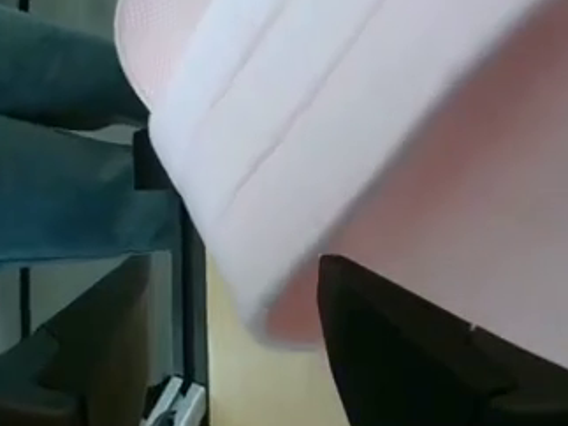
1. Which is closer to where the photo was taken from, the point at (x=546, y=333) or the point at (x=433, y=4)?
the point at (x=433, y=4)
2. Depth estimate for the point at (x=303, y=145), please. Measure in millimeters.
120 millimeters
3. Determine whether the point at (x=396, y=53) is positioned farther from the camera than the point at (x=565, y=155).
no
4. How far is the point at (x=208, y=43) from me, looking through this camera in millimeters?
139 millimeters
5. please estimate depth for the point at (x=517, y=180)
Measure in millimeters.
146 millimeters
